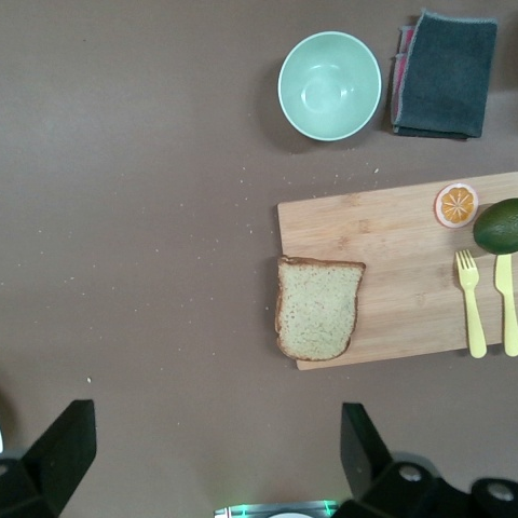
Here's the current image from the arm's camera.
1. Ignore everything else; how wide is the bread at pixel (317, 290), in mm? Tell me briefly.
Looks like 108 millimeters.
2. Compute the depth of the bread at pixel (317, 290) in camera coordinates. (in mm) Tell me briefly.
Looks like 555 millimeters.
